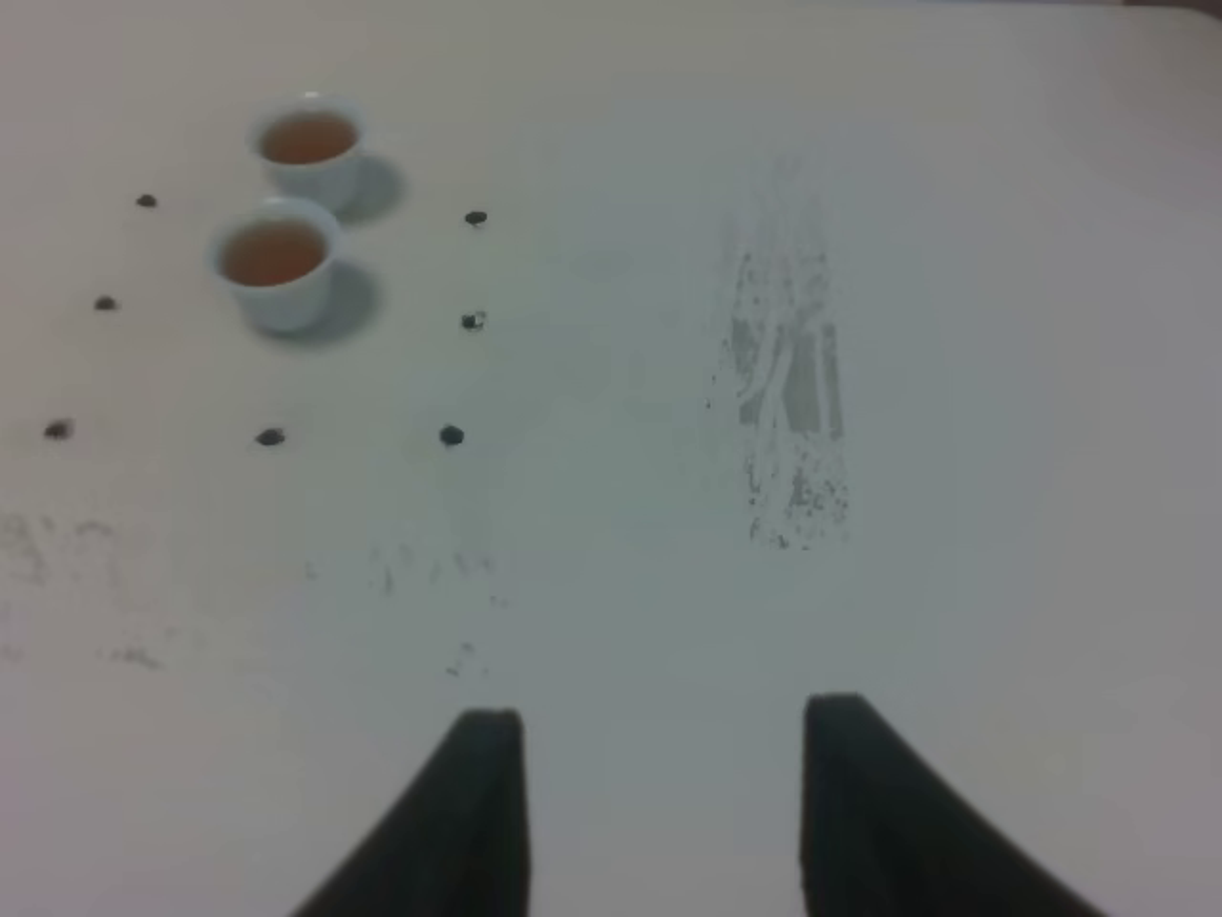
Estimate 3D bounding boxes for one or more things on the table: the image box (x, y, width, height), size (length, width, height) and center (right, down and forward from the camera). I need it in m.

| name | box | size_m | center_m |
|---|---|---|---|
| small white cup | [208, 197, 134, 137] | [0.050, 0.036, 0.032] | [-0.137, -0.070, 0.505] |

